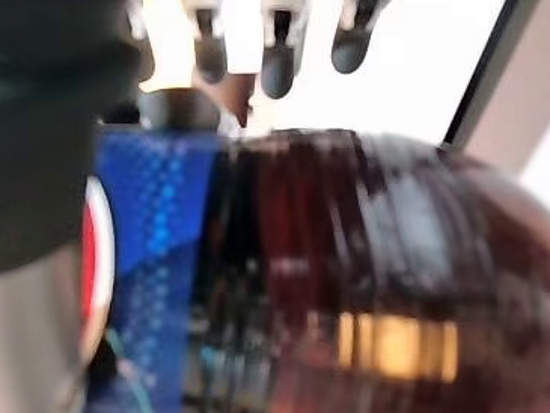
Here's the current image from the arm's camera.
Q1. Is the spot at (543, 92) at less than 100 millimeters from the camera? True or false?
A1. False.

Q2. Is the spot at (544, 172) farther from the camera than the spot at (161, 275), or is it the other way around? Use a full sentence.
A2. Of the spot at (544, 172) and the spot at (161, 275), the one farther from the camera is the spot at (544, 172).

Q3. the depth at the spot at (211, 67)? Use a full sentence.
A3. As far as I can tell, the spot at (211, 67) is 162 millimeters from the camera.

